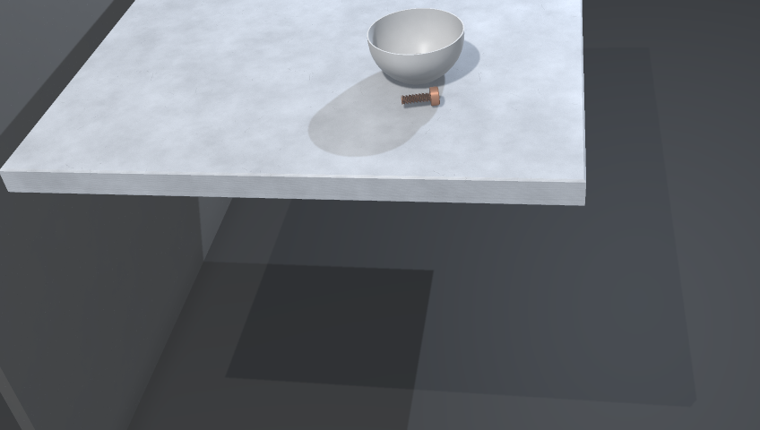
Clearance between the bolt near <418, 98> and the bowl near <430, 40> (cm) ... 1.6cm
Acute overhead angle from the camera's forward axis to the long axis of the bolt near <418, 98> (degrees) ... 89°
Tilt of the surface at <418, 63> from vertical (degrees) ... 6°
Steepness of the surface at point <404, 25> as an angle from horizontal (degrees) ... 77°
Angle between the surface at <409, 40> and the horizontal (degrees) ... 56°
